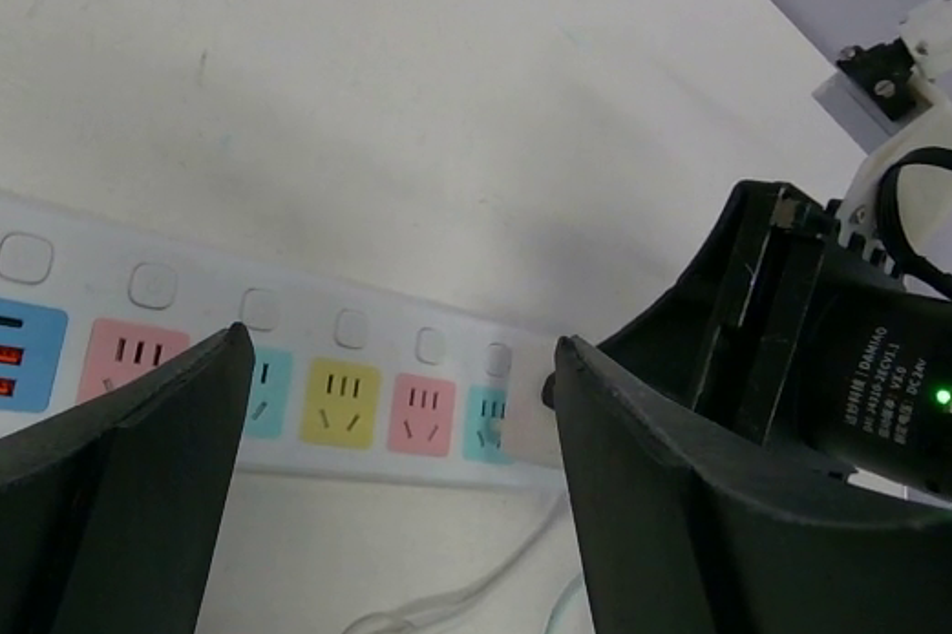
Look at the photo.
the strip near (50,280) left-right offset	12.0 cm to the left.
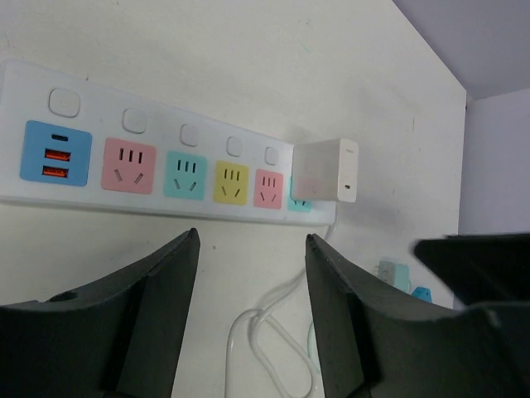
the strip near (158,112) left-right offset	7.0 cm to the left.
